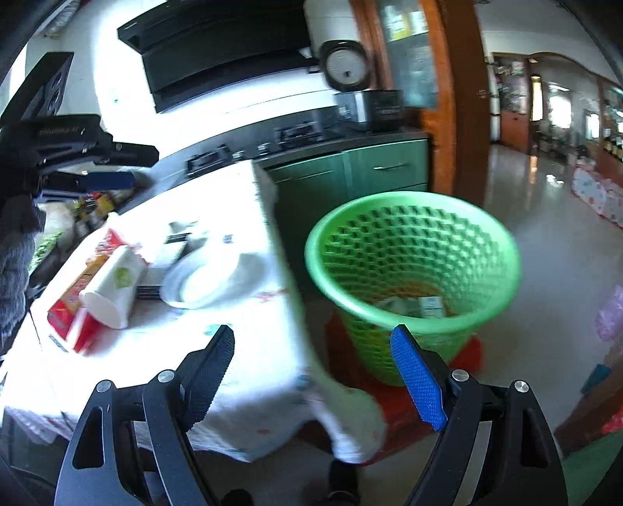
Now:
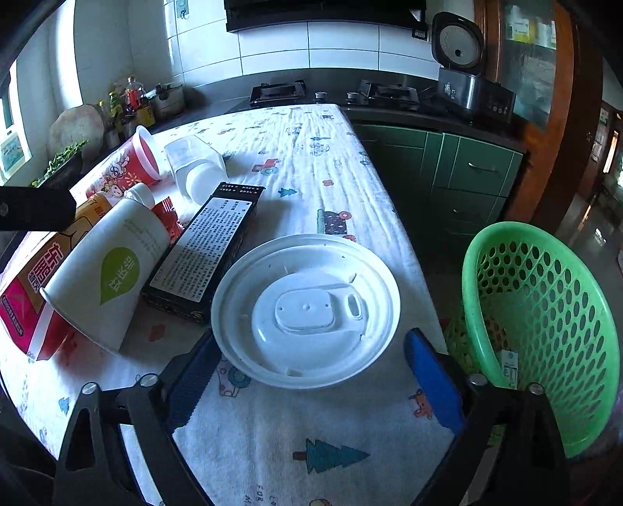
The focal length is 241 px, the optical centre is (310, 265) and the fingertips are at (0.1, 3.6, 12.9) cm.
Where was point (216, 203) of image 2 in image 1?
[167, 246]
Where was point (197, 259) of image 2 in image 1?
[161, 270]
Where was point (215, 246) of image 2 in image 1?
[168, 263]
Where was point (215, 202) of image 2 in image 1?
[166, 246]
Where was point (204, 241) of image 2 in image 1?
[163, 263]
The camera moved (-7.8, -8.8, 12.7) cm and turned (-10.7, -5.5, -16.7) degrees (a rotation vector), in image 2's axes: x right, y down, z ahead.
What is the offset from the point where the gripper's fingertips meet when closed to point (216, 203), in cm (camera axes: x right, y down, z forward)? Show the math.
Match in image 1: (167, 246)
Lens distortion: too large to triangulate
Estimated depth: about 17.6 cm
Right of the camera: about -7.4 cm
Down from the camera: about -4.9 cm
Offset = (right, down, depth) - fingertips = (-7.4, -4.9, 17.6) - (0.1, 3.6, 12.9) = (-7.5, -8.5, 4.7) cm
Between the fingers? no
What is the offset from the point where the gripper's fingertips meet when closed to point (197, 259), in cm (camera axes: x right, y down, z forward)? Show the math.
Match in image 1: (161, 270)
Lens distortion: too large to triangulate
Estimated depth: about 13.6 cm
Right of the camera: about -6.9 cm
Down from the camera: about -0.3 cm
Offset = (right, down, depth) - fingertips = (-6.9, -0.3, 13.6) - (0.1, 3.6, 12.9) = (-7.0, -3.9, 0.7) cm
Between the fingers? no
